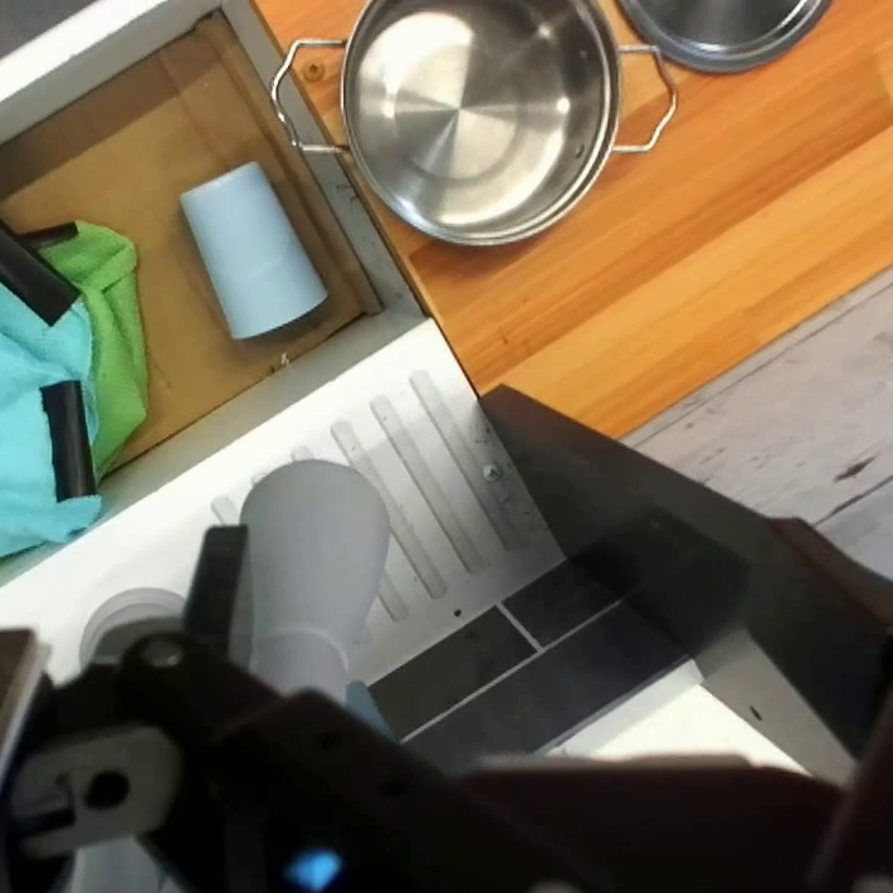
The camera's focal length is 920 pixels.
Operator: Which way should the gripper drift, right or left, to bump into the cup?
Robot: left
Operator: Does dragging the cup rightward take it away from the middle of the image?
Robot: no
